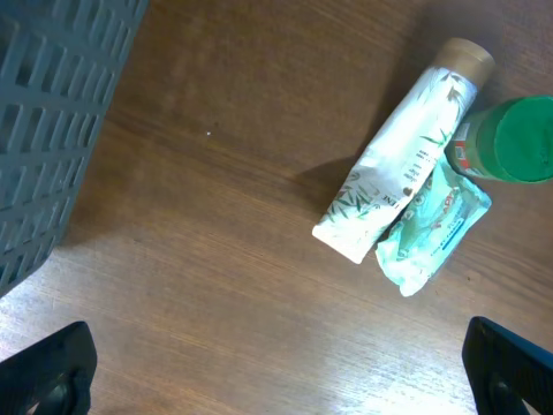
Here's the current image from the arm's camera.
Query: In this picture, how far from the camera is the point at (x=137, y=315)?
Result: 37.9cm.
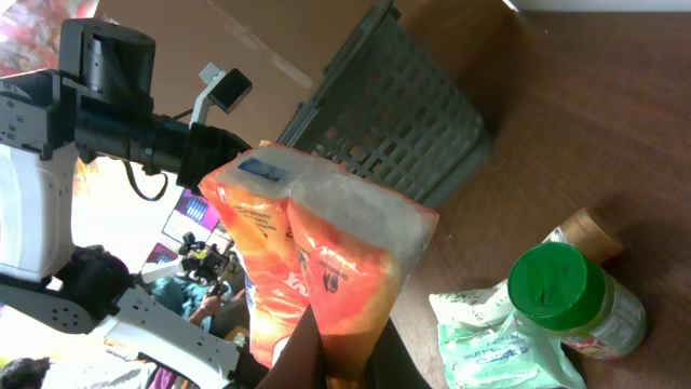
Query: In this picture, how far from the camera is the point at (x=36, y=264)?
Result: 40.8cm.
